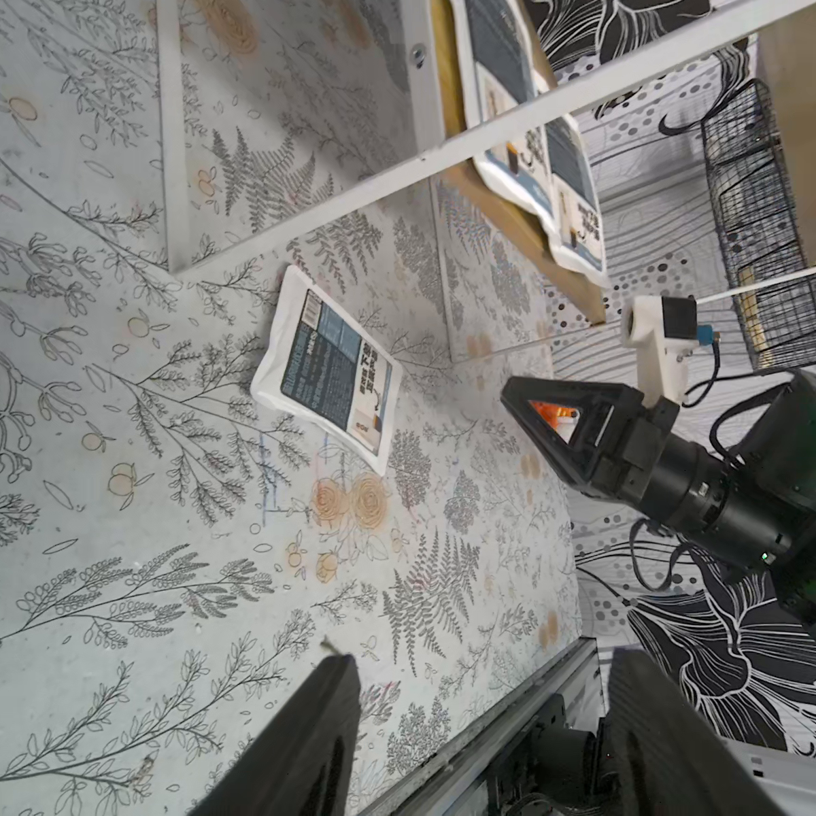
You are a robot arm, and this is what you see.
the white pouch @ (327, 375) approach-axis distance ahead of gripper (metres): 0.22
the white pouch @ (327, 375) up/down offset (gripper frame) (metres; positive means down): 0.03
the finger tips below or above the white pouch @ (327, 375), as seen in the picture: below
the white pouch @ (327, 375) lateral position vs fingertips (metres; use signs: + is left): 0.10
